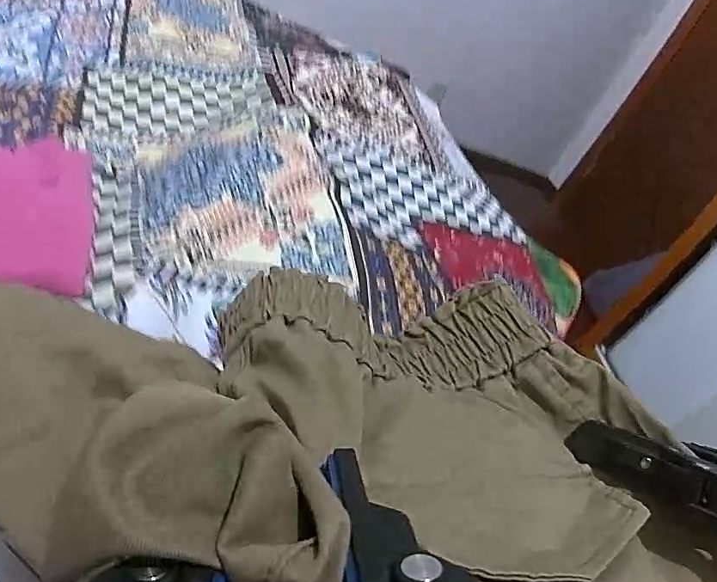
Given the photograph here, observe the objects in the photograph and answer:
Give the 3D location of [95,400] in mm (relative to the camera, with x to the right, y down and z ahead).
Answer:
(-61, 25, 110)

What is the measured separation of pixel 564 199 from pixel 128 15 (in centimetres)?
219.4

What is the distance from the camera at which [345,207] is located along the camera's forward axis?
1.404 feet

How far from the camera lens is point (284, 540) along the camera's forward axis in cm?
9.5

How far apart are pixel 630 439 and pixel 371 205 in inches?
12.08

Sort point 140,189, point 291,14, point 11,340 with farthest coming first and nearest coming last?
point 291,14
point 140,189
point 11,340

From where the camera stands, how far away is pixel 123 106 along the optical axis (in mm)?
485

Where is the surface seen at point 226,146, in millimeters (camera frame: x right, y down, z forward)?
(-106, -120, 414)

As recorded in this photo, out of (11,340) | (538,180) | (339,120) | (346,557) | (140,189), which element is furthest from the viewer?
(538,180)

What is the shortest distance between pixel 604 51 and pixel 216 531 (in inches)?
94.75

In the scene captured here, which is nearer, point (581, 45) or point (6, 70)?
point (6, 70)

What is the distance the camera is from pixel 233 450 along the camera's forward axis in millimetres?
103

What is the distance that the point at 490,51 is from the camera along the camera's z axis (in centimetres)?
181.2

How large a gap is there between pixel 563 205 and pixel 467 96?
0.742 metres

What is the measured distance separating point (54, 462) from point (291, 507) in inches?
2.17

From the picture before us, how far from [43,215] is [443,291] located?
0.307 m

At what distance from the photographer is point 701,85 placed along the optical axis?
1.706m

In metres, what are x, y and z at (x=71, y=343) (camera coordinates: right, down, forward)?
(-0.071, 0.012, 0.118)

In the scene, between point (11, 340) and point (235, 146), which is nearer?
point (11, 340)

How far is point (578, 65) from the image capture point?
77.61 inches

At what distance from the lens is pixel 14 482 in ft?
0.319

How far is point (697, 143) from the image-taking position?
5.697 feet

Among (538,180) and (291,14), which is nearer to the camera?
(291,14)
